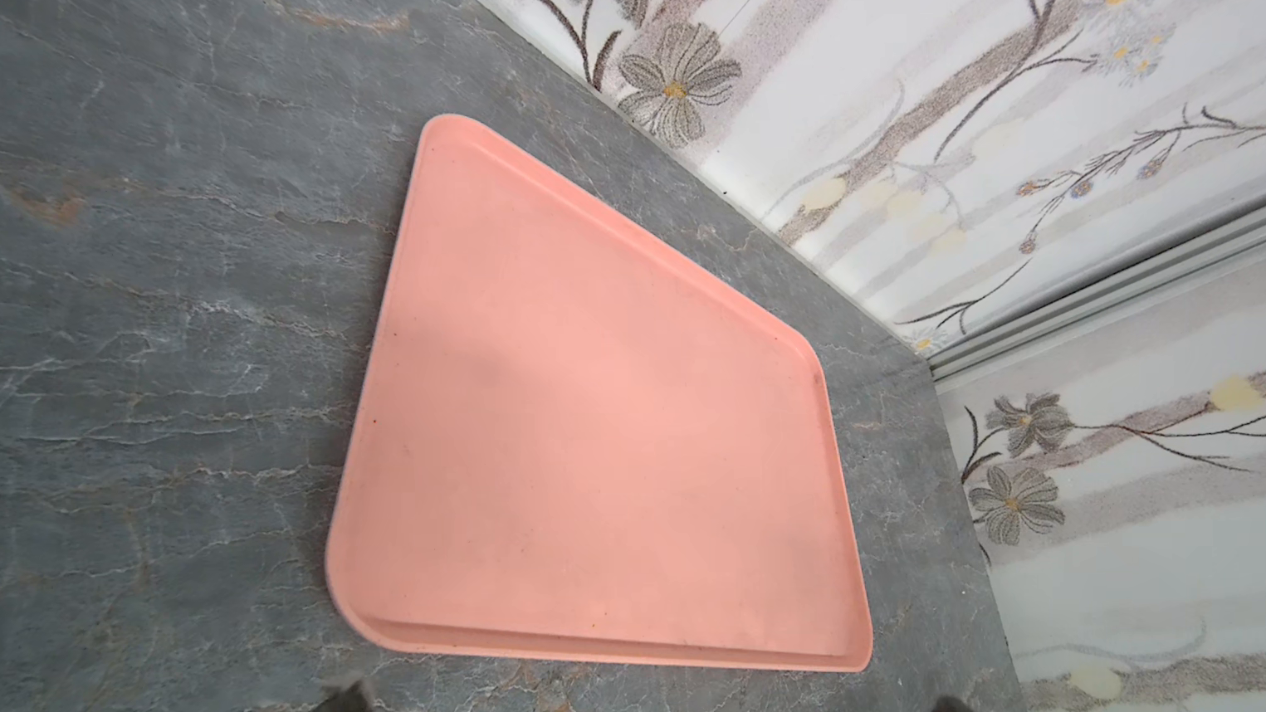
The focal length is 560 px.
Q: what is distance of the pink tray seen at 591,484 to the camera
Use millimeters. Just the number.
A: 300
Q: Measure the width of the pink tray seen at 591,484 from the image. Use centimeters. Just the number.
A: 26.7
